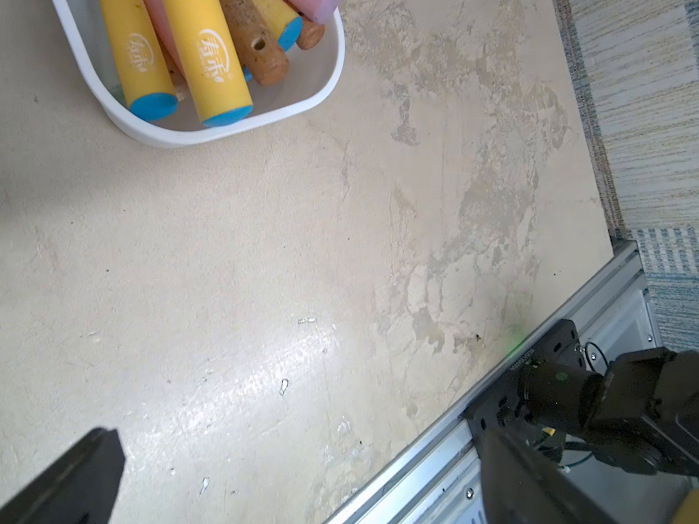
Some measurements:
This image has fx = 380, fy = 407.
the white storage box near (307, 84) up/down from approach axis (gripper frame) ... Up: 6 cm
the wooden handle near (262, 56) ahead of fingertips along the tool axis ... 16 cm
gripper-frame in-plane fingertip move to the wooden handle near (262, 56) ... Left: 2 cm; up: 7 cm
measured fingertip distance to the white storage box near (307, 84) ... 22 cm
